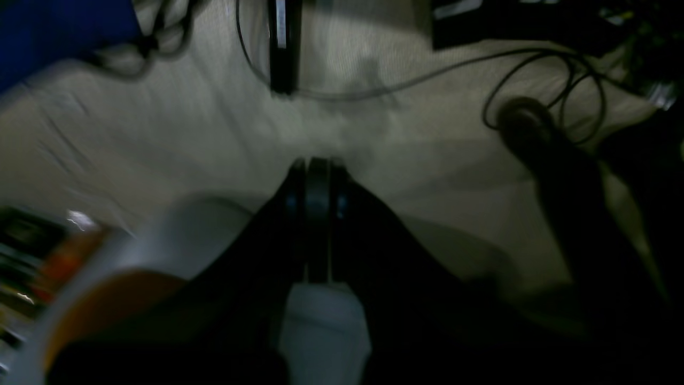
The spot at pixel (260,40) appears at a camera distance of 32.1 cm.
